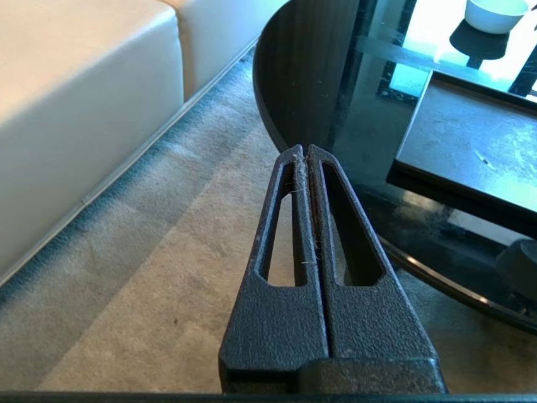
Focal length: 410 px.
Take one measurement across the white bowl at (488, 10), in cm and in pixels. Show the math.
Actual size ≈ 10.4 cm
Opposite edges: (465, 5), (521, 17)
Apparent size = √((521 - 465)² + (17 - 5)²) = 57 px
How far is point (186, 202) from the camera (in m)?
1.057
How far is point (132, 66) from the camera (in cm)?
81.9
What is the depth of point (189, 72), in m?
1.045
